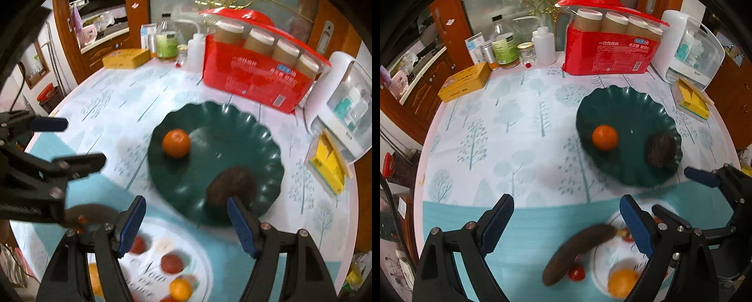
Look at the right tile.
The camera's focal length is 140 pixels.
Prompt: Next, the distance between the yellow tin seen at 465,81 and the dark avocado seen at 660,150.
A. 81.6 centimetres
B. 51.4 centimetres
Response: B.

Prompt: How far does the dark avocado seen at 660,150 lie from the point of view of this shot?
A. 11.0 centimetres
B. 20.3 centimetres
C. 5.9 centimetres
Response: B.

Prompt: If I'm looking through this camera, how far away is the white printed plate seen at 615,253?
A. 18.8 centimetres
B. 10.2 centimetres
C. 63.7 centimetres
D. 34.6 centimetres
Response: A.

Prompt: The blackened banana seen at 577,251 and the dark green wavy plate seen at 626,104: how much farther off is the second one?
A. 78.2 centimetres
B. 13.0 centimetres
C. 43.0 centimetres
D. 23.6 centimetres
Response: B.

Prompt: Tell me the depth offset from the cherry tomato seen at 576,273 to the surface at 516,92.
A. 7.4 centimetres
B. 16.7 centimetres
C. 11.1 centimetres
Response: B.

